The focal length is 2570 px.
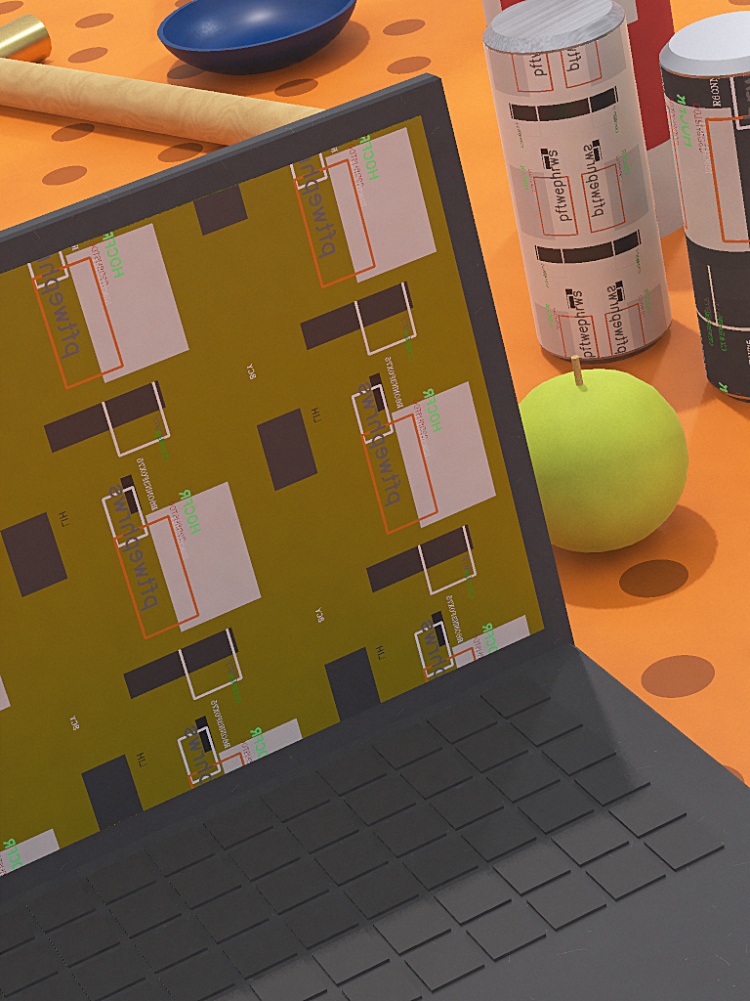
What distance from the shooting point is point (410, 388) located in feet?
2.479

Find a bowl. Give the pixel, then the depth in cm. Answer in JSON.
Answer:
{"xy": [250, 26], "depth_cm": 139.9}

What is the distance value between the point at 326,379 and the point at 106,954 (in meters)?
0.174

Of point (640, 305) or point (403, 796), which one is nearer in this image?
point (403, 796)

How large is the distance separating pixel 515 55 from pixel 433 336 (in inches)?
8.34

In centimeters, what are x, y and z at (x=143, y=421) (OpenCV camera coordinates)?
(-6.5, -2.2, 72.2)

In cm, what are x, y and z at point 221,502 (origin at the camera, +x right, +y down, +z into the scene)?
(-4.4, 0.1, 74.0)

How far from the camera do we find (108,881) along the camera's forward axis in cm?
74.4

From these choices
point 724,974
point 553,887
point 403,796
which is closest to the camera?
point 724,974

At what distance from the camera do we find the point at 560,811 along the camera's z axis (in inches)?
28.75

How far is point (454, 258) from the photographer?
2.459 feet

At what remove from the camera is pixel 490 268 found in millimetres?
1086

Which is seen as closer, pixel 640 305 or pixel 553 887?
pixel 553 887

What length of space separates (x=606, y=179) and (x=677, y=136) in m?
0.056

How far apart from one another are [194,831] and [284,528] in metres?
0.093

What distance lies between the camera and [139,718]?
0.748 metres

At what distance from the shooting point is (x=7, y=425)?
27.76 inches

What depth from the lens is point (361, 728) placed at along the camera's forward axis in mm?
783
